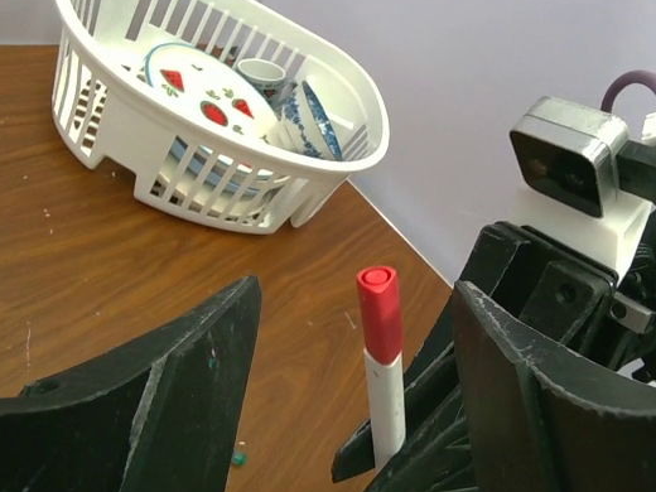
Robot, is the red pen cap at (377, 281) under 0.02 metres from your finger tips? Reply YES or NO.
YES
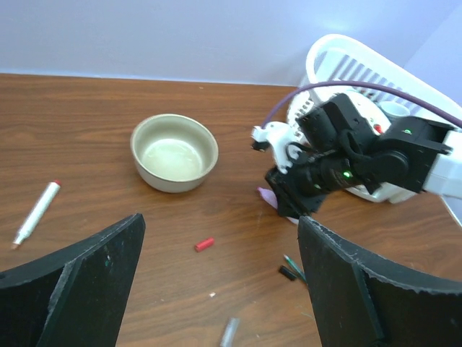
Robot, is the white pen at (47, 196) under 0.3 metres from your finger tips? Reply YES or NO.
NO
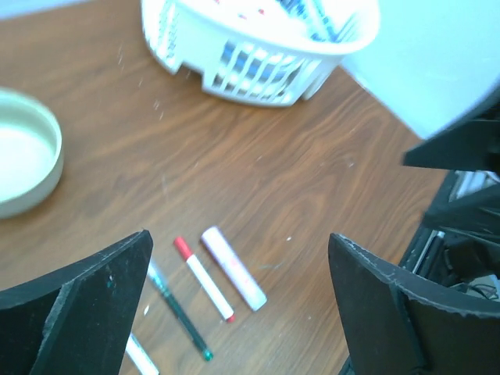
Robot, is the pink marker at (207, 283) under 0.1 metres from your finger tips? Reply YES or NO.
NO
